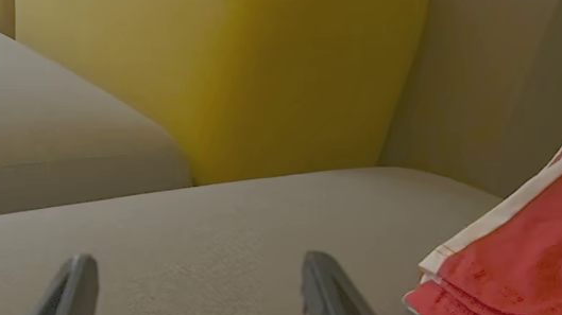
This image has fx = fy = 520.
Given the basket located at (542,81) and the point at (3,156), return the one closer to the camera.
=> Not in the image.
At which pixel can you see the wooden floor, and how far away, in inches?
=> Wooden floor not visible.
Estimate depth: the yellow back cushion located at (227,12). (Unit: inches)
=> Approx. 27.8 inches.
